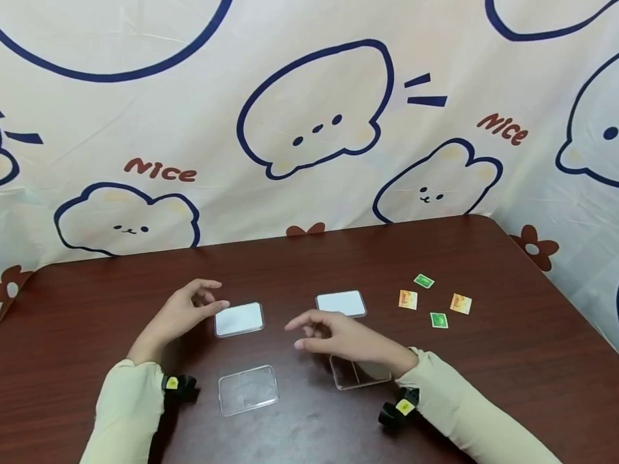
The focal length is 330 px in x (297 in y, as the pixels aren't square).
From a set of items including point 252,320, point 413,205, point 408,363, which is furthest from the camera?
point 413,205

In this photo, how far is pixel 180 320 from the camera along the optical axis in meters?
0.45

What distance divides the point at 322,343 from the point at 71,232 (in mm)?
505

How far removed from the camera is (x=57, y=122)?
0.42 metres

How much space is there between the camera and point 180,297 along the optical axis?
0.47 m

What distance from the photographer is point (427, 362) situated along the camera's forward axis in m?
0.39

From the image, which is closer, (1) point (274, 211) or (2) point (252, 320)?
(2) point (252, 320)

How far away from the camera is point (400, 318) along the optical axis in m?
0.56

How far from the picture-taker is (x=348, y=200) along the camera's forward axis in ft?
2.17

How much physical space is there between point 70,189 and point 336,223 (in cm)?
48.0

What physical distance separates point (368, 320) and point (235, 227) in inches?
13.24

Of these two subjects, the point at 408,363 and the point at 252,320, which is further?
the point at 252,320

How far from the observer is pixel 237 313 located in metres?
0.56

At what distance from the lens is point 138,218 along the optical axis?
1.946ft

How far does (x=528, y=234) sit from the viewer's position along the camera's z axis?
2.278ft

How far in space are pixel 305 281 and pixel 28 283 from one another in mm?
532

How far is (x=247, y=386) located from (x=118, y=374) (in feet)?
0.56

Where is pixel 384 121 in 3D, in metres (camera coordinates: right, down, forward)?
(0.131, -0.215, 0.572)

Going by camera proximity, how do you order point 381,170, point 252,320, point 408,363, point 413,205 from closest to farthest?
1. point 408,363
2. point 252,320
3. point 381,170
4. point 413,205

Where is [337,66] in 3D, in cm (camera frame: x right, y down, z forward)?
(4.0, -26.3, 46.3)

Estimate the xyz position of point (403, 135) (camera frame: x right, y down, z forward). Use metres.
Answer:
(0.169, -0.192, 0.585)

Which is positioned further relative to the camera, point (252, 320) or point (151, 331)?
point (252, 320)

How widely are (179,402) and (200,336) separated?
0.11 m
